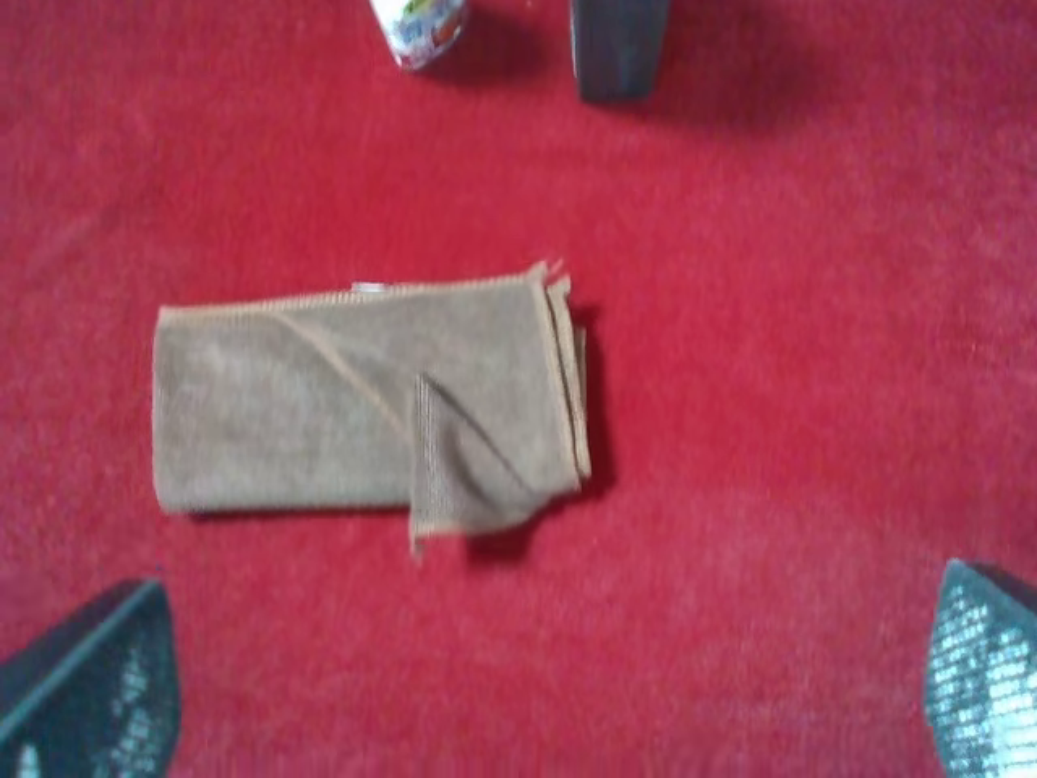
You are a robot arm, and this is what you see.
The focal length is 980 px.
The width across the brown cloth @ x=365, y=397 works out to 4 in.
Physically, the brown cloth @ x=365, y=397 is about 7 in in length.
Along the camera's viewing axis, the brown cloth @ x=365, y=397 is 16 in out.
